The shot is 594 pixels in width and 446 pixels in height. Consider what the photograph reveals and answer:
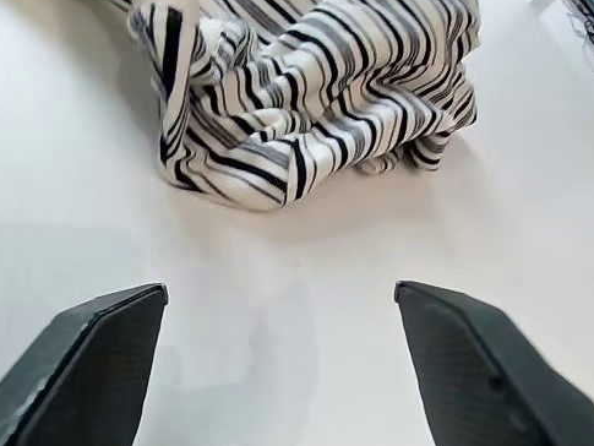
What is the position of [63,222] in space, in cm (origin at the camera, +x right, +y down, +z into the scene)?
(-8.0, 0.0, 12.5)

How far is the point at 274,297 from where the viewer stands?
0.483 feet

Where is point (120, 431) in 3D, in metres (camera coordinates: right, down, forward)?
(-0.036, 0.043, 0.071)

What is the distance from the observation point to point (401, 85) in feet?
0.707

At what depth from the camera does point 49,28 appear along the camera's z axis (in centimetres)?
16.4

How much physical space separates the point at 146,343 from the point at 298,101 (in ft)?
0.446

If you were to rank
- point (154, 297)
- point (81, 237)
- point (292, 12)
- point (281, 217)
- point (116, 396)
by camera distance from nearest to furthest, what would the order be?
point (116, 396) < point (154, 297) < point (81, 237) < point (281, 217) < point (292, 12)

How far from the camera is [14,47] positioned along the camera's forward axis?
15.2 cm

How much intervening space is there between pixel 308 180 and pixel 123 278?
8.7 centimetres

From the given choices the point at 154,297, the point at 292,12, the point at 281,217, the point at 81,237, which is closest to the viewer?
the point at 154,297

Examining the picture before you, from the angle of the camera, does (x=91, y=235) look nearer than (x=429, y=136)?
Yes

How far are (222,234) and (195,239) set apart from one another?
0.038ft

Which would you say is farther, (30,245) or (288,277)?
(288,277)

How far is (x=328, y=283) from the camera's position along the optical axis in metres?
0.163

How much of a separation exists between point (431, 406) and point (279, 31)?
0.700 ft

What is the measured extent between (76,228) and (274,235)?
7.5cm

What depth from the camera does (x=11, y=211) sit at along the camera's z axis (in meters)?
0.120

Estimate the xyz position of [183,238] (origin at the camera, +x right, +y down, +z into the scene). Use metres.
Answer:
(-0.044, 0.006, 0.143)

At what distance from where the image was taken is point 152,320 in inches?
3.58

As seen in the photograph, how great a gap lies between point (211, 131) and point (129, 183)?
0.043 metres

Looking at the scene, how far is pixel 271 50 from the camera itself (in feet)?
0.631

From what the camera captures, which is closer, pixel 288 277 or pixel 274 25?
pixel 288 277

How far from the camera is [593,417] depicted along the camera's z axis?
0.167 feet
